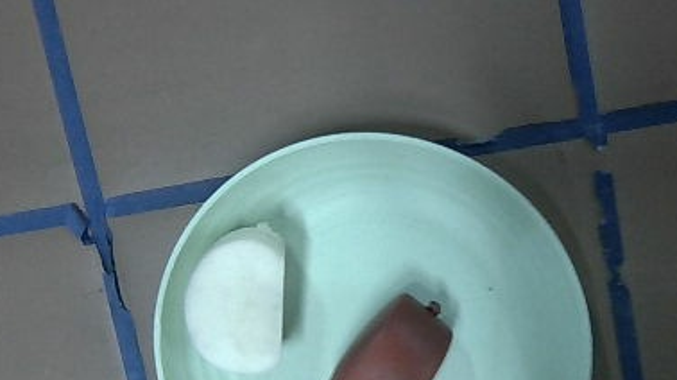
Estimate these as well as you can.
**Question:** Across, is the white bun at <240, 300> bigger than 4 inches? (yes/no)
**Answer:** No

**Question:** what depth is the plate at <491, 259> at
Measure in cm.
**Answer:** 36.8 centimeters

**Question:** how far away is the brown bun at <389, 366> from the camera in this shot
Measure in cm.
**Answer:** 35.4 centimeters

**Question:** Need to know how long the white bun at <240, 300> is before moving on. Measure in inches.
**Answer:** 2.5 inches

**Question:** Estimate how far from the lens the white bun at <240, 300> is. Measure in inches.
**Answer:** 14.2 inches

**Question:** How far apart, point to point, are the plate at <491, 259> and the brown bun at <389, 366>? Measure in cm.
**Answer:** 6.4 centimeters

